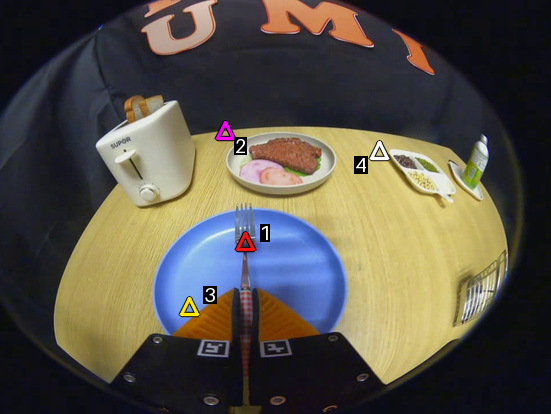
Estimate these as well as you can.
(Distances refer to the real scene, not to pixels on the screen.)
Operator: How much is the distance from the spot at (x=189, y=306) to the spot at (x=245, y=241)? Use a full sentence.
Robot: A straight line from the spot at (x=189, y=306) to the spot at (x=245, y=241) would be 10.6 cm long.
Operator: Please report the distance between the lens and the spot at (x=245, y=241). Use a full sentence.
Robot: The z-distance from the camera to the spot at (x=245, y=241) is 19.8 cm.
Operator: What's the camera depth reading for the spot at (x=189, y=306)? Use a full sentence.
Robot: The camera sees the spot at (x=189, y=306) at a depth of 16.2 cm.
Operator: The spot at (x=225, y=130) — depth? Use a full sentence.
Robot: The depth at the spot at (x=225, y=130) is 60.2 cm.
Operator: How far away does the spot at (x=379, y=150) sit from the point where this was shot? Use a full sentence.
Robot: The distance between the lens and the spot at (x=379, y=150) is 41.2 cm.
